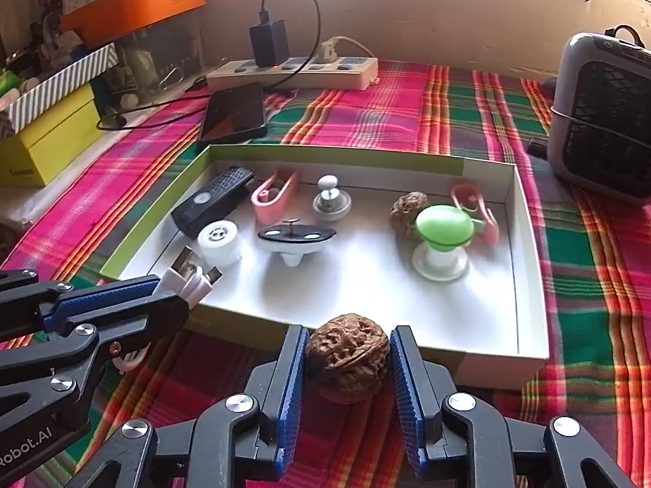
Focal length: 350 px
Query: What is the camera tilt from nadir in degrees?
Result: Around 45 deg
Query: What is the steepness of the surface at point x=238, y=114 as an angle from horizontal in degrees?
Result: Around 1 deg
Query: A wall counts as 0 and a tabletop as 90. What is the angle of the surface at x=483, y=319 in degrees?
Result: Around 88 deg
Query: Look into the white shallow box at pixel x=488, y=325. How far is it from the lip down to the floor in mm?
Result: Around 34 millimeters
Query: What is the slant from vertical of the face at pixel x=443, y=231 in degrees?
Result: Around 85 deg
